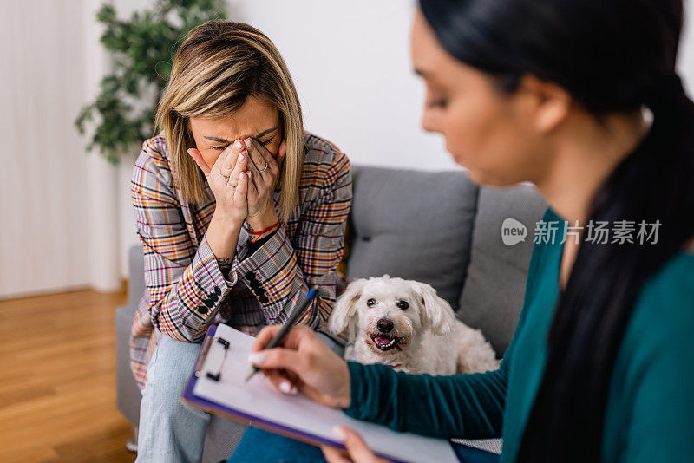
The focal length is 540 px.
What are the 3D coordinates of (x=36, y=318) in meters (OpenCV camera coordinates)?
(-1.65, 0.46, 2.87)

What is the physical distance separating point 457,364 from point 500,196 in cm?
48

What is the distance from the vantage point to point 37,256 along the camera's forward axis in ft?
10.6

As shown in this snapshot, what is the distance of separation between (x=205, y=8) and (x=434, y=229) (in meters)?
1.97

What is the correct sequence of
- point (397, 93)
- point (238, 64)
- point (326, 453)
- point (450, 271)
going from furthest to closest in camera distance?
point (397, 93), point (450, 271), point (238, 64), point (326, 453)

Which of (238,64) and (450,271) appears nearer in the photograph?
(238,64)

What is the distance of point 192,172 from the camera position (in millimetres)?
1164

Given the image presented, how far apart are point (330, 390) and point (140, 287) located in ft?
4.03

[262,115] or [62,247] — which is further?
[62,247]

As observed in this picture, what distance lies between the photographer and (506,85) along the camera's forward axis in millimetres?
502

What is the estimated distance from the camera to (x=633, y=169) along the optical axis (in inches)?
19.9

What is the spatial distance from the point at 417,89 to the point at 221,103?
4.16 ft

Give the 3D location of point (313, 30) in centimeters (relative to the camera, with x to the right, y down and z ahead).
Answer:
(-15, -93, 250)

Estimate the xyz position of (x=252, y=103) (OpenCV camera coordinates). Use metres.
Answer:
(-0.18, -0.25, 1.06)

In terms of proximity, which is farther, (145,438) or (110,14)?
(110,14)

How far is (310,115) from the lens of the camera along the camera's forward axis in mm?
2570

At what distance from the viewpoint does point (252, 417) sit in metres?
0.61

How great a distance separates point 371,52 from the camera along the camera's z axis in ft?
7.53

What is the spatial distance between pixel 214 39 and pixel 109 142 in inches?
87.5

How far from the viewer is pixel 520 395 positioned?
0.66 metres

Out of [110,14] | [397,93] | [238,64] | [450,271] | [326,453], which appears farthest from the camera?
[110,14]

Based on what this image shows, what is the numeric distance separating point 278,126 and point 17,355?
200 centimetres

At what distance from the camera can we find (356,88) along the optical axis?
2385 mm
